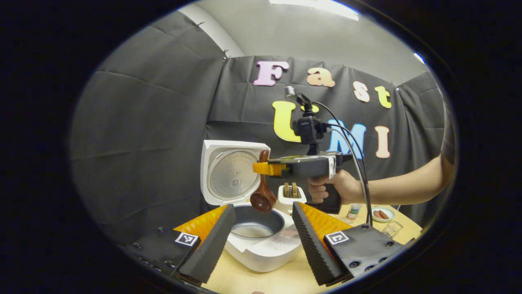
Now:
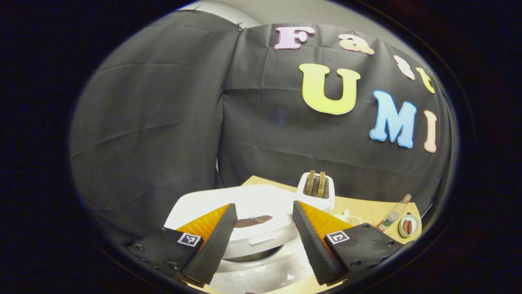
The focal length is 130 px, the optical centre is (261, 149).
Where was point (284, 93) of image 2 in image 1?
[259, 126]
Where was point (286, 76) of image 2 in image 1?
[261, 111]
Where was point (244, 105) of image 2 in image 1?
[226, 135]
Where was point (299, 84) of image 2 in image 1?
[271, 119]
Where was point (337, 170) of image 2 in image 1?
[302, 181]
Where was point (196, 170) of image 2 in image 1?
[185, 191]
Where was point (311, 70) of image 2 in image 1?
[281, 107]
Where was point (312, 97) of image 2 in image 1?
[281, 130]
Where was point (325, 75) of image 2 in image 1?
[292, 111]
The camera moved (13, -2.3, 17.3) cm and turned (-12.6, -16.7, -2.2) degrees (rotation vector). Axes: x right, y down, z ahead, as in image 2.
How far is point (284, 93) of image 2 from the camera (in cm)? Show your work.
Same point in image 1: (259, 126)
Lens distortion: too large to triangulate
Depth ≈ 67.4 cm
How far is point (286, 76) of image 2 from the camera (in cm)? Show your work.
Same point in image 1: (261, 111)
Lens distortion: too large to triangulate
Depth ≈ 64.3 cm
